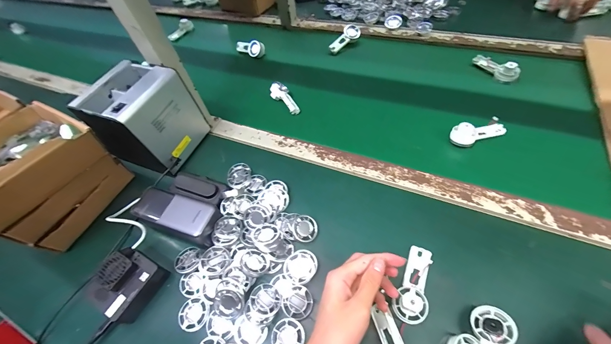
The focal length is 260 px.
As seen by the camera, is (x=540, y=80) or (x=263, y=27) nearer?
(x=540, y=80)

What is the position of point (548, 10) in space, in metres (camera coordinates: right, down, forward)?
(0.600, -0.398, 0.652)

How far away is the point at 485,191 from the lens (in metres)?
0.401

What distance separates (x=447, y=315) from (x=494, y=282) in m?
0.076

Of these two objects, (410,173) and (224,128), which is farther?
(224,128)

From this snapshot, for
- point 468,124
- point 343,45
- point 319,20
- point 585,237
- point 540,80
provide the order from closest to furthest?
point 585,237, point 468,124, point 540,80, point 343,45, point 319,20

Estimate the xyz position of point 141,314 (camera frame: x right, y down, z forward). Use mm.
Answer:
(-224, 194, 359)

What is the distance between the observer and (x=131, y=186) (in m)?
0.490

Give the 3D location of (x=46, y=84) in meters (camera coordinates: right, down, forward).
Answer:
(-0.724, -0.244, 0.737)

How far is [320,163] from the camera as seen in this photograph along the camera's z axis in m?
0.473

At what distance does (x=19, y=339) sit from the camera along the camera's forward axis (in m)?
0.648

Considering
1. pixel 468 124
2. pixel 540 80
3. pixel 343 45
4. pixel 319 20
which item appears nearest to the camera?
pixel 468 124

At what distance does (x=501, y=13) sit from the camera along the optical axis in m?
0.697

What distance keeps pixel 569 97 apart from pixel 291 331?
627 mm

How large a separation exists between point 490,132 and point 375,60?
0.325m

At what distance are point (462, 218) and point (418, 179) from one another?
8.6 cm

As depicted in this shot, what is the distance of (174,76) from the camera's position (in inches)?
17.09

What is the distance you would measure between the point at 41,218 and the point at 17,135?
5.68 inches

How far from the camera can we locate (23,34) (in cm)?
75.6

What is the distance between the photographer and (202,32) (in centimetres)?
79.8

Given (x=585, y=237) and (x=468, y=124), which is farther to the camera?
(x=468, y=124)

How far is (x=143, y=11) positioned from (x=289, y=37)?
45.5cm

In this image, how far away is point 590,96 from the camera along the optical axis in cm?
47.8
